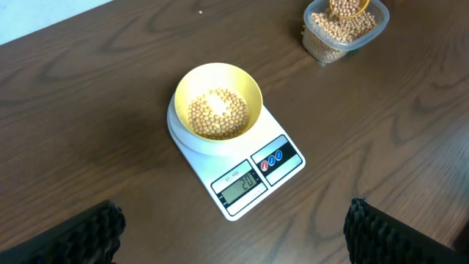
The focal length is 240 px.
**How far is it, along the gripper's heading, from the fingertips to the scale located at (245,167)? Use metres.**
About 0.225 m.

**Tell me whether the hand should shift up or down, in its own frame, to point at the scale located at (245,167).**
It's down in the gripper's frame.

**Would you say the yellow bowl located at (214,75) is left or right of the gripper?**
Looks like left.

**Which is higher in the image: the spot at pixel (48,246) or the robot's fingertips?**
In the image, the robot's fingertips appear higher than the spot at pixel (48,246).

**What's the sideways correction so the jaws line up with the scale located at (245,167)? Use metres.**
Just about 0.013 m to the right.

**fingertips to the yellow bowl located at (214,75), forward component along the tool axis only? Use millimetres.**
288 mm in the pointing direction.

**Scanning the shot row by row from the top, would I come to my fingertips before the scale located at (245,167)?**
No.

